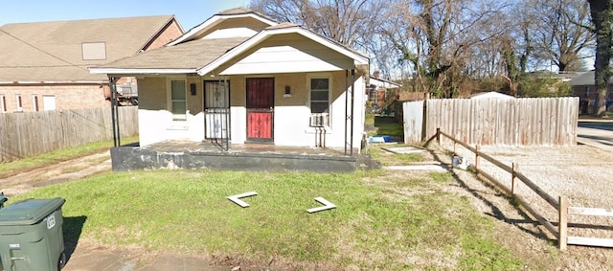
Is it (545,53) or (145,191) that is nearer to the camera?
(145,191)

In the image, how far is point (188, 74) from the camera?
976 centimetres

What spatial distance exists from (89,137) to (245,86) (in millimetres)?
10533

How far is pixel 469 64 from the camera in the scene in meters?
25.8

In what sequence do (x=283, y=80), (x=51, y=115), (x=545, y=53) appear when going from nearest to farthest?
1. (x=283, y=80)
2. (x=51, y=115)
3. (x=545, y=53)

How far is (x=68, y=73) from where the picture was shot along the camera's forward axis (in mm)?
21438

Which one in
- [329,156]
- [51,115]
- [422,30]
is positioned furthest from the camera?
[422,30]

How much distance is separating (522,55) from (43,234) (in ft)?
141

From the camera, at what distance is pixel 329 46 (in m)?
8.01

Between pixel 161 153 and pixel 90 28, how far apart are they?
23428mm

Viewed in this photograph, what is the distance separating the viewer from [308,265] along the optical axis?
13.8ft

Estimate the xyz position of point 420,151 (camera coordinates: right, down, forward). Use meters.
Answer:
(4.22, 0.60, 11.93)

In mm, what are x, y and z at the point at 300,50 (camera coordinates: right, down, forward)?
(-162, -2223, 8430)

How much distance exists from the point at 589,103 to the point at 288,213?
37913 millimetres

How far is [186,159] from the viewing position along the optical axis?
9.04 m

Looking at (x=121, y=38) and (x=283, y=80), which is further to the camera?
(x=121, y=38)

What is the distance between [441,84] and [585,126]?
908cm

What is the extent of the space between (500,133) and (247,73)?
10.2m

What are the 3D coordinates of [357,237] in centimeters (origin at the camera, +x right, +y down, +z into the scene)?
(77, 155, 488)

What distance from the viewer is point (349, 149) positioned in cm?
957

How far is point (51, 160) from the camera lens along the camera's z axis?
476 inches

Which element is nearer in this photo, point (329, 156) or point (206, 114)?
point (329, 156)

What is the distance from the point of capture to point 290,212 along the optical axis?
5.86 metres
